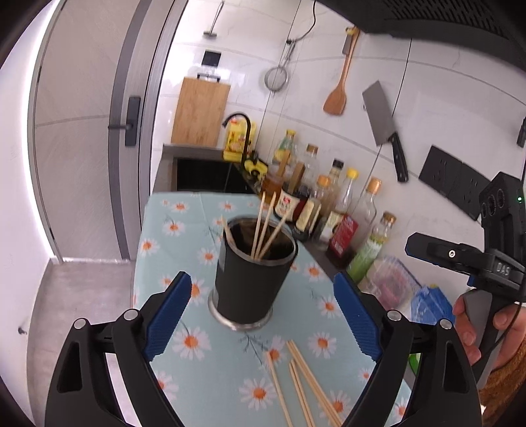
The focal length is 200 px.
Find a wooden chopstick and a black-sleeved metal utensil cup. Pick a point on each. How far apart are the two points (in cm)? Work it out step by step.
Wooden chopstick: at (269, 359), depth ~ 27.1 cm
Black-sleeved metal utensil cup: at (242, 298), depth ~ 27.2 cm
Difference in the image plane ~ 11.9 cm
Depth difference = 27.2 - 27.1 = 0.1 cm
Total distance = sqrt(difference in the image plane**2 + depth difference**2) = sqrt(11.9**2 + 0.1**2) = 11.9 cm
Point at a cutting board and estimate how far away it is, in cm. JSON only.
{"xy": [200, 111], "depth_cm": 90.8}
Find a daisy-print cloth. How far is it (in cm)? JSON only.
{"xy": [210, 371], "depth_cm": 23.3}
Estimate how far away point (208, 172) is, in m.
1.057
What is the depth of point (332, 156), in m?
0.617
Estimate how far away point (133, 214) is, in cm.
111.6
